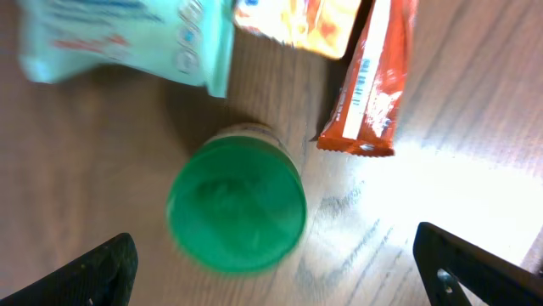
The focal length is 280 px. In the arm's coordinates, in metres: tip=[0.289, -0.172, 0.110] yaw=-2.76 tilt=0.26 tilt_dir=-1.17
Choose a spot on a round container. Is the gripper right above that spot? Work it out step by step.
Round container: at (236, 208)
Spot straight below the gripper: (269, 212)
Error right in the image ≈ -0.016 m
Error up in the image ≈ 0.002 m
Image right, in the arm's axes = (cos(yaw), sin(yaw)) = (cos(-2.76), sin(-2.76)) = (-0.928, -0.372)
Image up, in the arm's axes = (-sin(yaw), cos(yaw)) = (0.372, -0.928)
Move = error right × image right + error up × image up = -0.016 × (-0.928, -0.372) + 0.002 × (0.372, -0.928) = (0.016, 0.004) m
Target = tip + move = (0.289, -0.172) + (0.016, 0.004) = (0.305, -0.168) m
Length of the move = √(0.016² + 0.004²) = 0.016 m
Lined up (within 0.02 m)? 0.016 < 0.02, so yes
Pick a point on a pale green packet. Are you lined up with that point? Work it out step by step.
Pale green packet: at (166, 37)
Spot straight below the gripper: (269, 212)
Error right in the image ≈ -0.061 m
Error up in the image ≈ 0.089 m
Image right, in the arm's axes = (cos(yaw), sin(yaw)) = (cos(-2.76), sin(-2.76)) = (-0.928, -0.372)
Image up, in the arm's axes = (-sin(yaw), cos(yaw)) = (0.372, -0.928)
Move = error right × image right + error up × image up = -0.061 × (-0.928, -0.372) + 0.089 × (0.372, -0.928) = (0.090, -0.060) m
Target = tip + move = (0.289, -0.172) + (0.090, -0.060) = (0.379, -0.232) m
Length of the move = √(0.090² + (-0.060)²) = 0.108 m
Lined up (within 0.02 m)? 0.108 ≥ 0.02, so no
